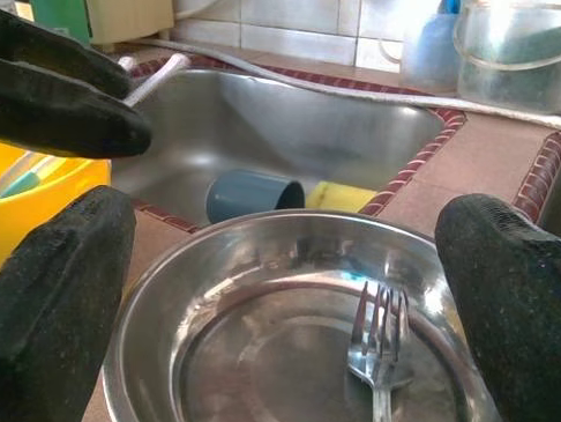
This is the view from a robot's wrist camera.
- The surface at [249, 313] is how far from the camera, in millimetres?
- Close to 200 millimetres.
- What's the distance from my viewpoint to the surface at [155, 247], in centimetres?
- 24.8 centimetres or so.
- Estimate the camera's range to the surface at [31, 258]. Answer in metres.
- It's roughly 0.066 metres from the lens.
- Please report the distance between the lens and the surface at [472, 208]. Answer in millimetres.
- Approximately 91 millimetres.
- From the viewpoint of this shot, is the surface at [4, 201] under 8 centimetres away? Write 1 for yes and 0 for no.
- 0
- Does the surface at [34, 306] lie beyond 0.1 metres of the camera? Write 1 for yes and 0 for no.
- 0
